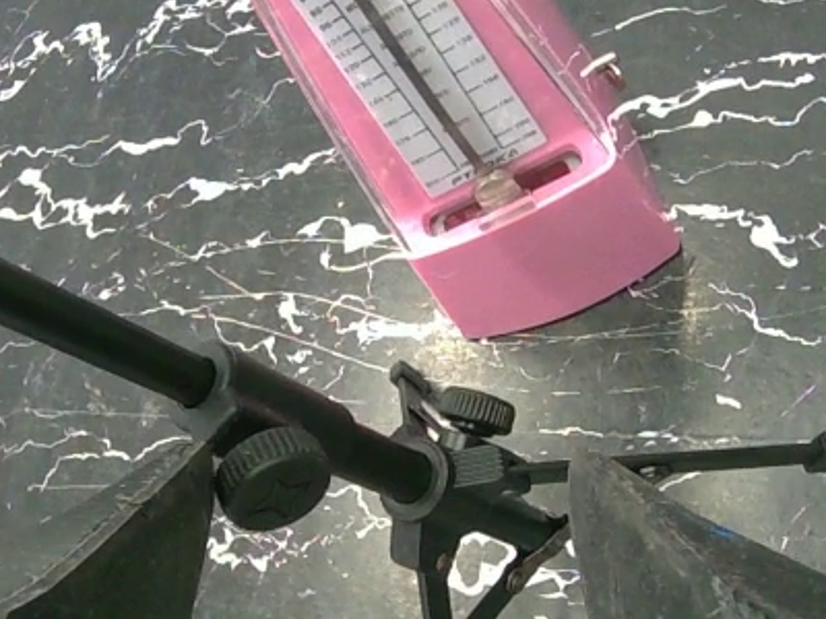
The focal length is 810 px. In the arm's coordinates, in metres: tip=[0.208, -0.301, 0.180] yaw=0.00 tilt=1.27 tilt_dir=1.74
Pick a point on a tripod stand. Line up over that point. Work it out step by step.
Tripod stand: at (1, 289)
Spot straight below the gripper: (610, 562)
Offset right in the picture: about -0.044 m
Offset up in the picture: about 0.022 m
Picture right, in the arm's axes = (cos(yaw), sin(yaw)) = (cos(0.00), sin(0.00)) = (1.000, 0.000)
Picture up, in the arm's axes = (-sin(yaw), cos(yaw)) = (0.000, 1.000)
Move = offset right * picture right + offset up * picture up = -0.044 * (1.000, 0.000) + 0.022 * (0.000, 1.000) = (-0.044, 0.022) m
New position = tip + move = (0.208, -0.301) + (-0.044, 0.022) = (0.164, -0.279) m
Length of the move = sqrt((-0.044)^2 + 0.022^2) = 0.049 m
Lined up before moving (within 0.02 m)? 0.049 >= 0.02, so no
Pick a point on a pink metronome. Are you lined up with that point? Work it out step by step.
Pink metronome: at (436, 95)
Spot straight below the gripper: (610, 562)
Offset right in the picture: about -0.012 m
Offset up in the picture: about 0.122 m
Picture right, in the arm's axes = (cos(yaw), sin(yaw)) = (cos(0.00), sin(0.00)) = (1.000, 0.000)
Picture up, in the arm's axes = (-sin(yaw), cos(yaw)) = (0.000, 1.000)
Move = offset right * picture right + offset up * picture up = -0.012 * (1.000, 0.000) + 0.122 * (0.000, 1.000) = (-0.012, 0.122) m
New position = tip + move = (0.208, -0.301) + (-0.012, 0.122) = (0.196, -0.179) m
Length of the move = sqrt((-0.012)^2 + 0.122^2) = 0.123 m
Lined up (within 0.02 m)? 0.123 >= 0.02, so no
